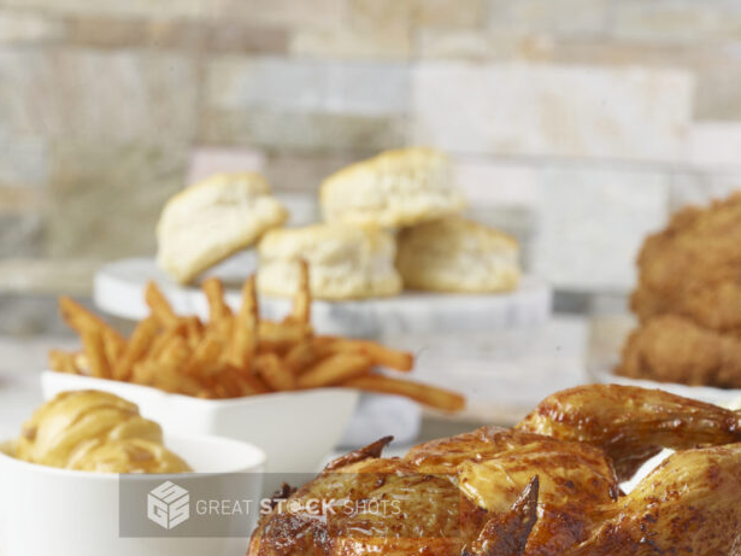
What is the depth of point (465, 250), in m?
2.517
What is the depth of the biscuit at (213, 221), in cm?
254.1
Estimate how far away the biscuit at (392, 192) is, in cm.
252.9
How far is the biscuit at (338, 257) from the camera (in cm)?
243.8
